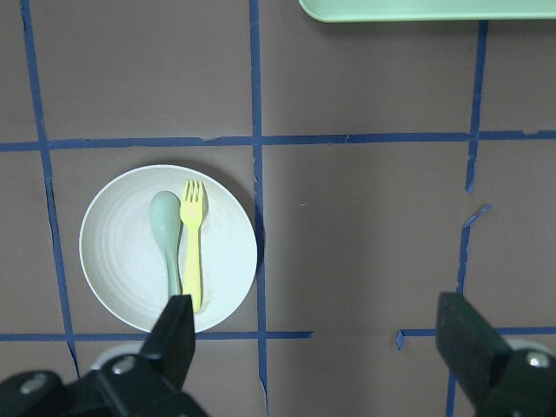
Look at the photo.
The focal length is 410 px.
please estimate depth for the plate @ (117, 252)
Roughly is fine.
Roughly 474 mm
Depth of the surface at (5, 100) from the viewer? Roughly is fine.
Roughly 438 mm
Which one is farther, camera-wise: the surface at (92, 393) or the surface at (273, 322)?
The surface at (273, 322)
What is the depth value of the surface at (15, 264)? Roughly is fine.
Roughly 480 mm
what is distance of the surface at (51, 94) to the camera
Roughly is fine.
Roughly 437 mm
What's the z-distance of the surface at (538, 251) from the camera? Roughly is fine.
Roughly 474 mm
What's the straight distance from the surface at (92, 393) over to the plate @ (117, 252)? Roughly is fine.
Roughly 409 mm
